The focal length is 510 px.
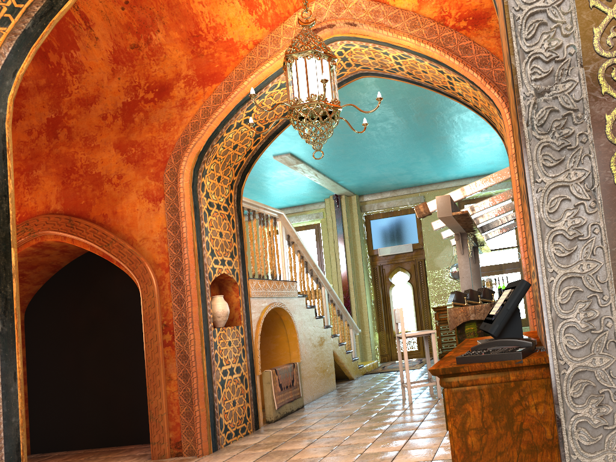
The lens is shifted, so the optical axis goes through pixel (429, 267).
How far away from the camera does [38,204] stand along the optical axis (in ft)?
20.0

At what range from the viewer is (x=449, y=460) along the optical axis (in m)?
4.25

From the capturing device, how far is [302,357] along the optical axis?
820cm

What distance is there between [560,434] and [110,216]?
5959 millimetres

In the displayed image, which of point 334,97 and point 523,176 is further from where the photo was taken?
point 334,97

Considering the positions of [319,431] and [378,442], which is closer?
[378,442]

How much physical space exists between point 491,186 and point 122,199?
4.36m

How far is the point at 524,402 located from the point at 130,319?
20.9 feet

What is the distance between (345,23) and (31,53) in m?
2.82

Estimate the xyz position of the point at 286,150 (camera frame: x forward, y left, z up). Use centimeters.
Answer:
(933, 269, 213)

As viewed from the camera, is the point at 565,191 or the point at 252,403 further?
the point at 252,403

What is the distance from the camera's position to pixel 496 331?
238 cm

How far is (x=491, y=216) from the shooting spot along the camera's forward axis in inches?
348

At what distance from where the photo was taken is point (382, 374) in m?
10.8

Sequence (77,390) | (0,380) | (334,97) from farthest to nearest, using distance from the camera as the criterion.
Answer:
(77,390) → (334,97) → (0,380)

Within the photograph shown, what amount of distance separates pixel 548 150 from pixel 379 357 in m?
12.0

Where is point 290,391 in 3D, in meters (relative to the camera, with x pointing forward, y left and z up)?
(7.48, 2.02, -1.81)

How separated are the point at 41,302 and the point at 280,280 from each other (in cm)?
311

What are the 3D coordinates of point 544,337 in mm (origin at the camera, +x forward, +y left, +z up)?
(2064, -461, -280)

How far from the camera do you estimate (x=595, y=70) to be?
1.95 m

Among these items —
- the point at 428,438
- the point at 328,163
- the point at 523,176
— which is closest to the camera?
the point at 523,176

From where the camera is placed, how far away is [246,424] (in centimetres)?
637

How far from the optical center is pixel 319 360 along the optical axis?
29.1 ft
